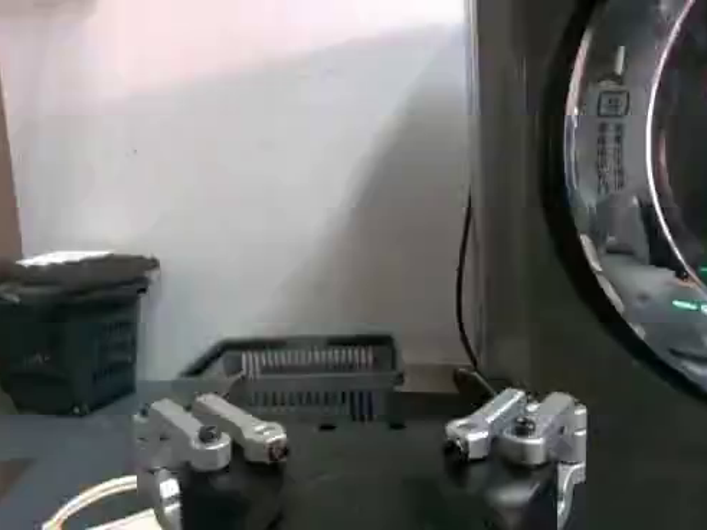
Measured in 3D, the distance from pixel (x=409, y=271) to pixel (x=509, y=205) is 2.7 feet.
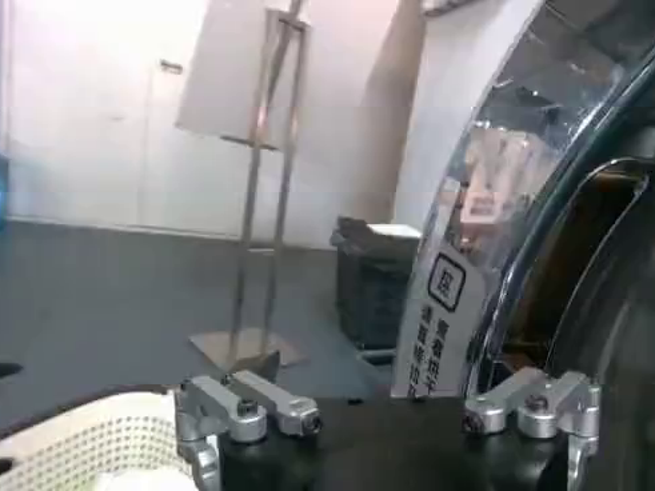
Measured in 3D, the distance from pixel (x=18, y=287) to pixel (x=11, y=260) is 1.2 feet.
